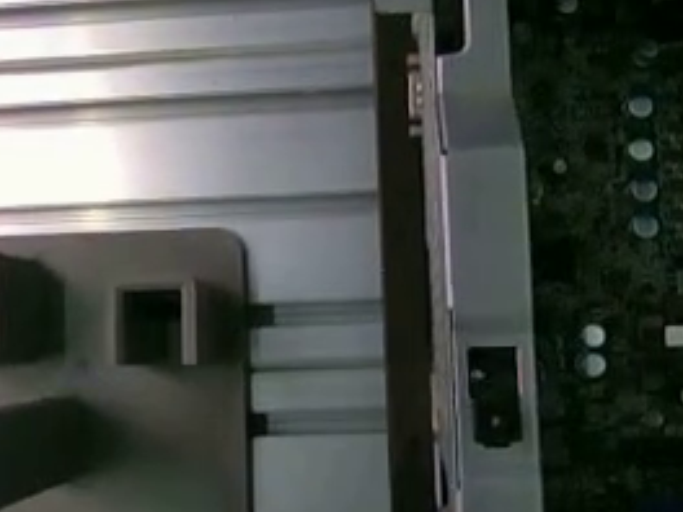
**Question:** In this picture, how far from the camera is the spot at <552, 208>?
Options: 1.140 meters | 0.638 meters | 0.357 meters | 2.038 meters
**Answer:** 0.357 meters

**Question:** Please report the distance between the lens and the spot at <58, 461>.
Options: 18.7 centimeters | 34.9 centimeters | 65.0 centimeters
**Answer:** 34.9 centimeters

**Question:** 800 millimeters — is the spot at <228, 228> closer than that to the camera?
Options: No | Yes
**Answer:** Yes

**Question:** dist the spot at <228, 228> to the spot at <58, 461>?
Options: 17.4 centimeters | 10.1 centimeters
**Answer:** 10.1 centimeters

